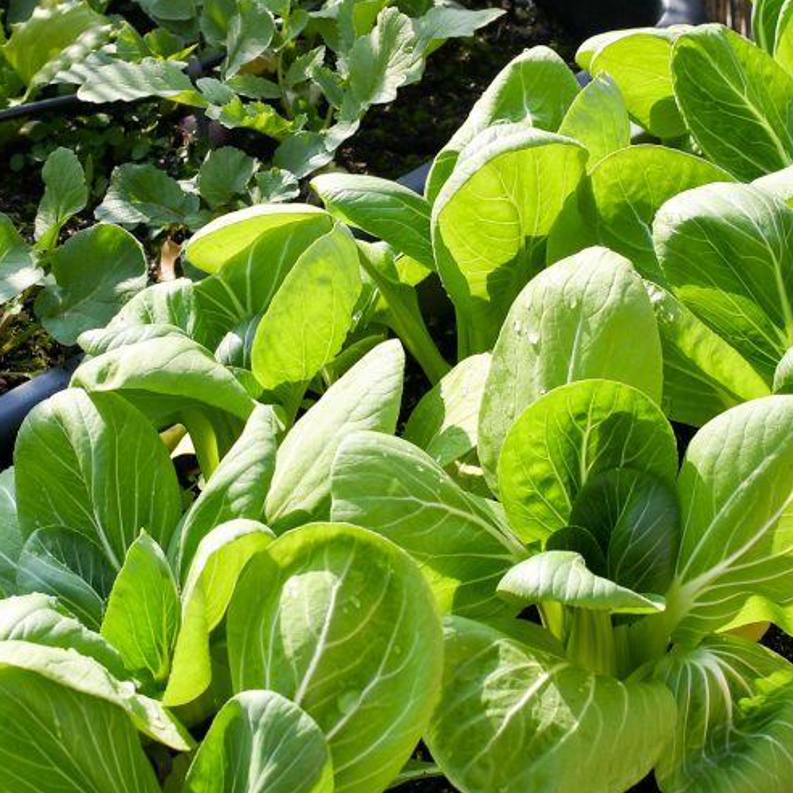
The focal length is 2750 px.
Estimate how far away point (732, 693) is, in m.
1.033
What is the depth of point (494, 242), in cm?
112.7
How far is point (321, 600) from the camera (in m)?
0.957
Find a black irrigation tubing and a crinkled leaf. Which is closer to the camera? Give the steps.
Black irrigation tubing: pixel (91, 108), depth ≈ 153.9 cm
Crinkled leaf: pixel (342, 648), depth ≈ 95.9 cm
Depths: 95.9 < 153.9
Answer: crinkled leaf
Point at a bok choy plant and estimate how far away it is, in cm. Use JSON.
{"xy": [524, 469], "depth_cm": 101.5}
